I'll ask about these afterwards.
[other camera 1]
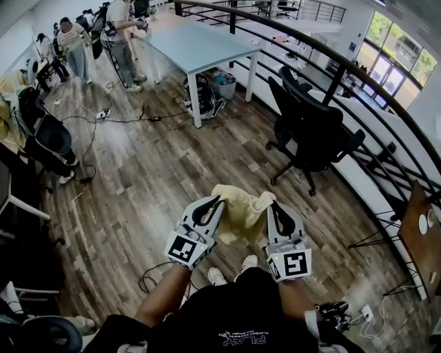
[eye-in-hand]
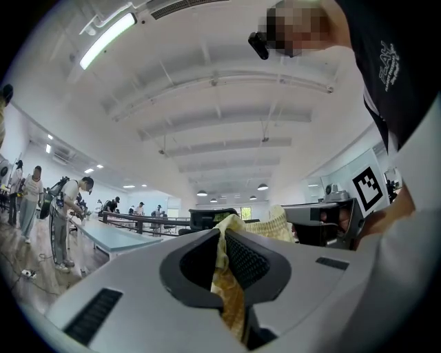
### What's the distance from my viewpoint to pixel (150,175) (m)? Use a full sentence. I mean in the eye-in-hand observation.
Pixel (150,175) lies at roughly 3.88 m from the camera.

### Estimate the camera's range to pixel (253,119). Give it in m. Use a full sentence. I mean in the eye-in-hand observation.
Pixel (253,119) lies at roughly 2.80 m from the camera.

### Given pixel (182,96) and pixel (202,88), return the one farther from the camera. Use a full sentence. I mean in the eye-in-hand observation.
Of pixel (182,96) and pixel (202,88), the one farther from the camera is pixel (182,96).

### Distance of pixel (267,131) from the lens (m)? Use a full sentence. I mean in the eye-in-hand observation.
The range from the camera to pixel (267,131) is 3.36 m.

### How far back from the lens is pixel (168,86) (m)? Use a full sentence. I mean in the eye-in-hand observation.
The distance between the camera and pixel (168,86) comes out to 1.67 m.

